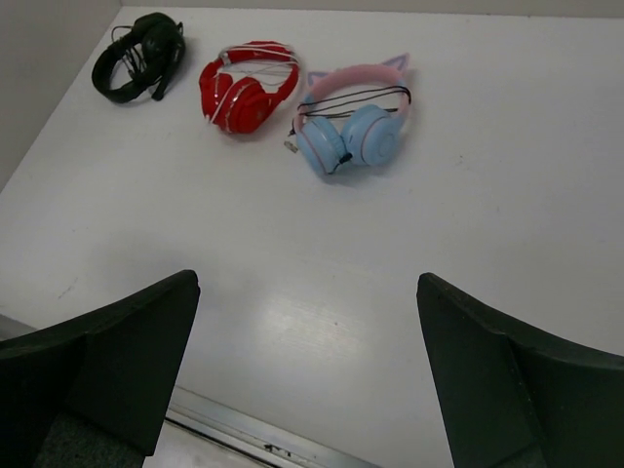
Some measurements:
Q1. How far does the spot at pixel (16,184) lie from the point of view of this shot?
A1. 71.9 cm.

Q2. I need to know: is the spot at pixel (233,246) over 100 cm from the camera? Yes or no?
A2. No.

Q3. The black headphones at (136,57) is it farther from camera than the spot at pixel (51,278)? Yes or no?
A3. Yes.

